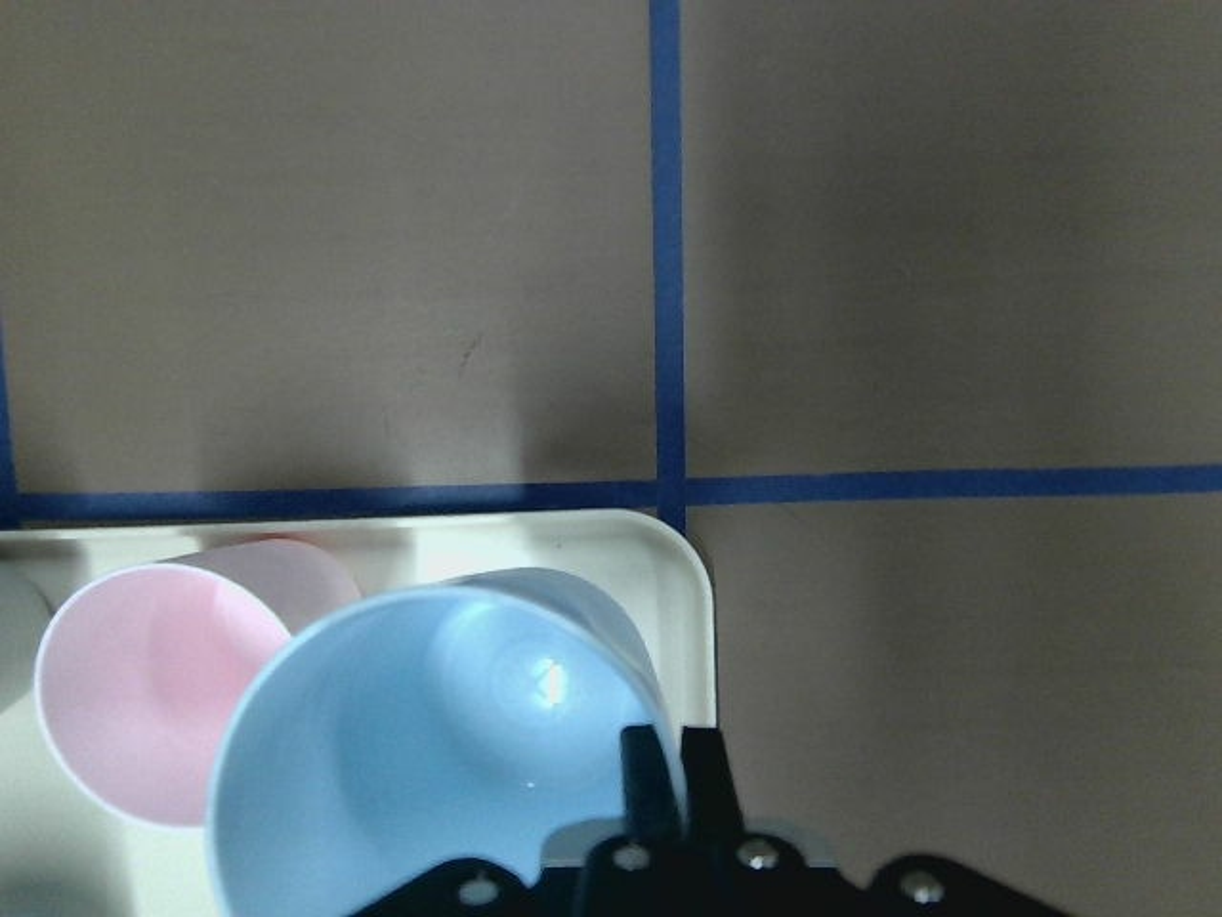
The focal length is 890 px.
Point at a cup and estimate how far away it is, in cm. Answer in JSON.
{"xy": [440, 725], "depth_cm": 22.3}
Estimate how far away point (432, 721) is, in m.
0.221
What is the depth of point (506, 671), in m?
0.231
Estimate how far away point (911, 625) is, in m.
0.315
